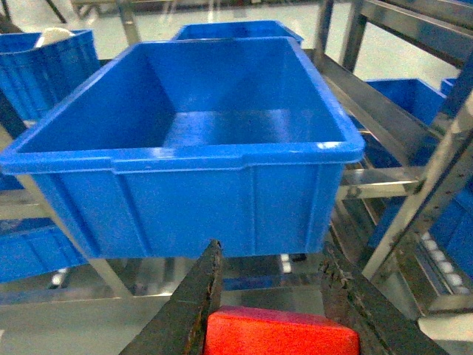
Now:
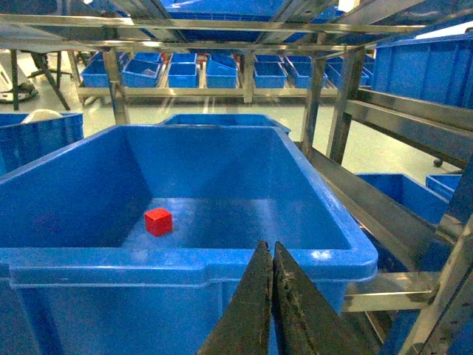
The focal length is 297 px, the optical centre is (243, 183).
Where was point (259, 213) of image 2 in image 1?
[274, 122]
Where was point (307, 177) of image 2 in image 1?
[316, 86]
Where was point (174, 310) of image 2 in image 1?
[220, 187]
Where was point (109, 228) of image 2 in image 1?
[145, 140]
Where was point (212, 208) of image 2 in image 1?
[231, 120]
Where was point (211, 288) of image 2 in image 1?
[246, 170]
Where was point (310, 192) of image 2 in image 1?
[318, 100]
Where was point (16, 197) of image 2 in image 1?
[79, 115]
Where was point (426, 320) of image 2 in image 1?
[412, 205]
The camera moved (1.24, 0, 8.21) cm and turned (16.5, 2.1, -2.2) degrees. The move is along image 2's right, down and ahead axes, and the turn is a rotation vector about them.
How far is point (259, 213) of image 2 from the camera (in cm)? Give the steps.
Match in image 1: (274, 122)
Lens distortion: small
With the camera's turn undone = (274, 122) rotated by (-16.5, -2.1, 2.2) degrees = (263, 209)
Parallax in x = 263 - 259 = 4 px, too small to triangulate
Depth by eye ≈ 62.4 cm
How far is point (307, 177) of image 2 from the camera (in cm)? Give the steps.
Match in image 1: (316, 86)
Lens distortion: small
With the camera's turn undone = (316, 86) rotated by (-16.5, -2.1, 2.2) degrees = (303, 178)
Parallax in x = 303 - 307 = -4 px, too small to triangulate
Depth by eye ≈ 34.3 cm
